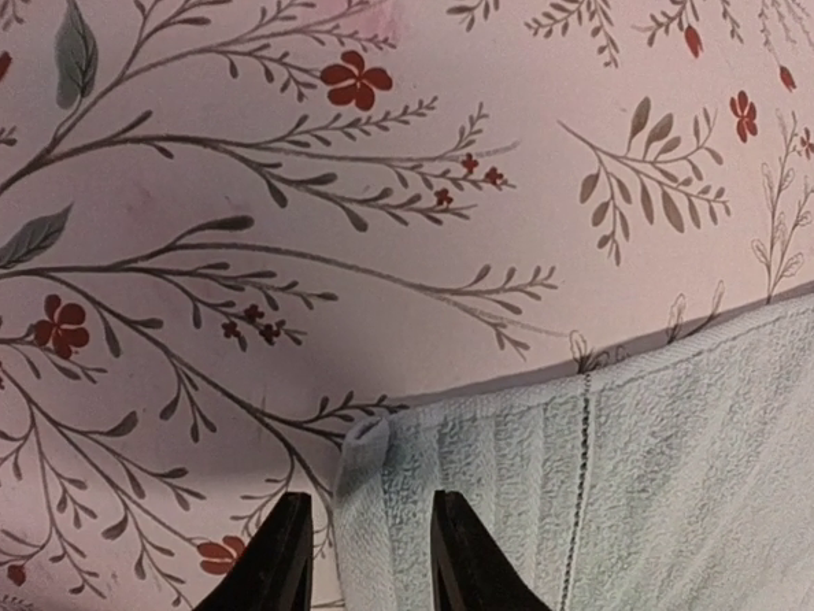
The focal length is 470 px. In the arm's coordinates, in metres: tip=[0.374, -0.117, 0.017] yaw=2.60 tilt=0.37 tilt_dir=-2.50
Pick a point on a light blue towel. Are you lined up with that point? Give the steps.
Light blue towel: pixel (639, 484)
Where the gripper would land: (363, 478)
Gap right in the image ≈ 0.089 m
Gap up in the image ≈ -0.019 m
Image right, in the arm's axes = (cos(yaw), sin(yaw)) = (cos(2.60), sin(2.60)) = (-0.857, 0.516)
Image up, in the arm's axes = (-sin(yaw), cos(yaw)) = (-0.516, -0.857)
Move = gap right × image right + gap up × image up = 0.089 × (-0.857, 0.516) + (-0.019) × (-0.516, -0.857) = (-0.066, 0.062) m
New position = tip + move = (0.374, -0.117) + (-0.066, 0.062) = (0.308, -0.055) m
Distance to move = √((-0.066)² + 0.062²) = 0.091 m
Lined up (within 0.02 m)? 0.091 ≥ 0.02, so no
